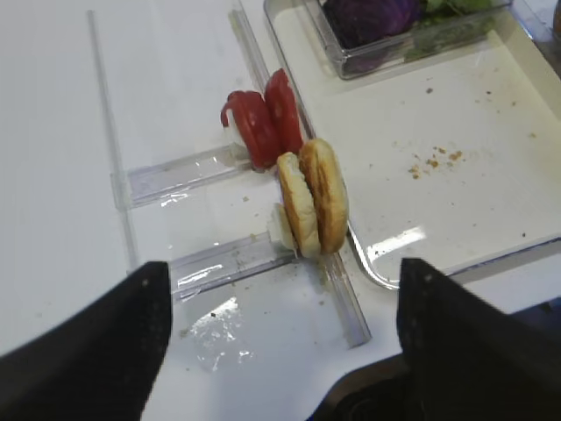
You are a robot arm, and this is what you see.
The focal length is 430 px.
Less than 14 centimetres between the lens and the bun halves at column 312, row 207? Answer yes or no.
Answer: No.
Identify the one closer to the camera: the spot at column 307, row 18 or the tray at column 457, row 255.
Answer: The tray at column 457, row 255.
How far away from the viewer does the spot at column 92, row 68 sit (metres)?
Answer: Approx. 0.488 metres.
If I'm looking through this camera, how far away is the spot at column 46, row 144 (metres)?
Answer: Approx. 0.448 metres.
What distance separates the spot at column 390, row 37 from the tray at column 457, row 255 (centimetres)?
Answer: Approx. 22.6 centimetres.
